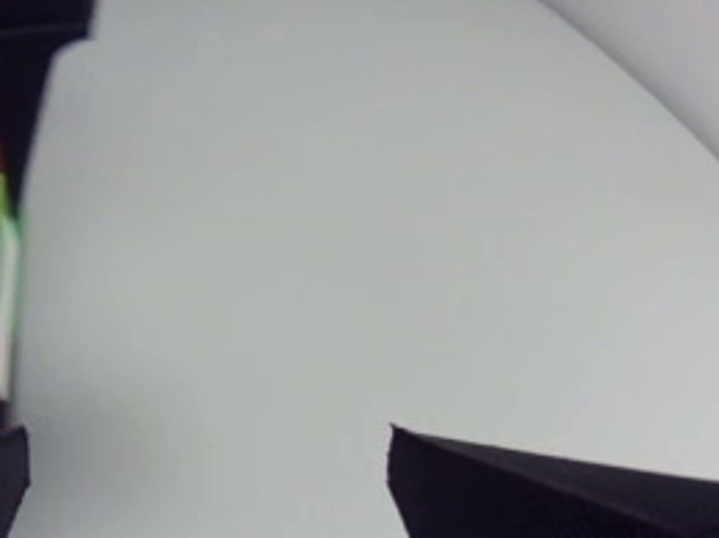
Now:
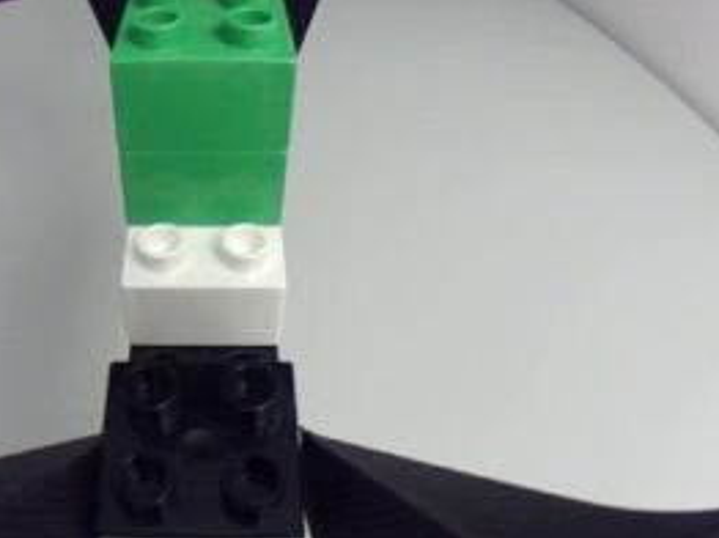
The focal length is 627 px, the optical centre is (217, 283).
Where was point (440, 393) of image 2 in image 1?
[272, 241]
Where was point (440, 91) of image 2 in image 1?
out of view
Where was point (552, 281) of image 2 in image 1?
[389, 143]
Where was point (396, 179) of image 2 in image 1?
[227, 61]
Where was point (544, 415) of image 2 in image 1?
[385, 260]
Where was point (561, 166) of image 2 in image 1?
[399, 48]
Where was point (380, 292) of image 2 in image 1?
[208, 155]
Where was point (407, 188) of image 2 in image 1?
[238, 67]
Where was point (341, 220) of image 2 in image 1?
[170, 97]
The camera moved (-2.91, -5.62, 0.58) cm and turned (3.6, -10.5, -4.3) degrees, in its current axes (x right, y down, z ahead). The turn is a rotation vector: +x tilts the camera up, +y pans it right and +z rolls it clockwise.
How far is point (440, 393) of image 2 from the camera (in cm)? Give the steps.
Match in image 1: (272, 241)
Lens distortion: too large to triangulate
Depth ≈ 31.6 cm
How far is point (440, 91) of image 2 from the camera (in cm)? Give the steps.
Match in image 1: out of view, so can't triangulate
Depth ≈ 50.5 cm
